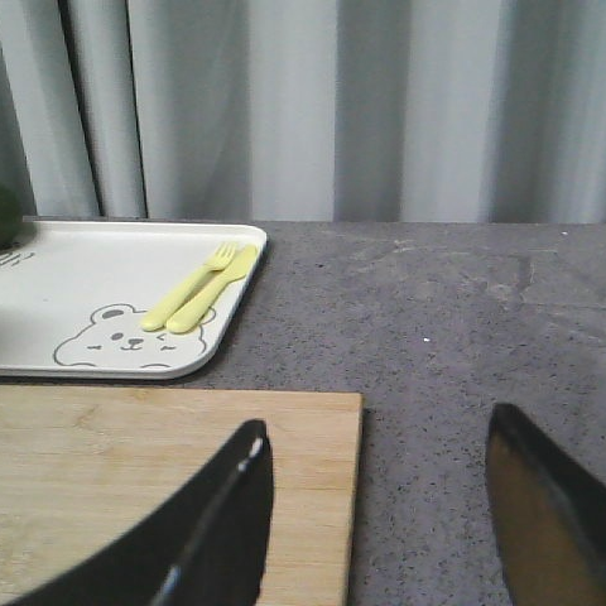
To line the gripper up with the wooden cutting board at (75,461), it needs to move 17.4 centimetres left.
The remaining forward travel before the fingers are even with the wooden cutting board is 20.1 centimetres.
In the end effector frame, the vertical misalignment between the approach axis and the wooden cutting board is 14.7 centimetres down.
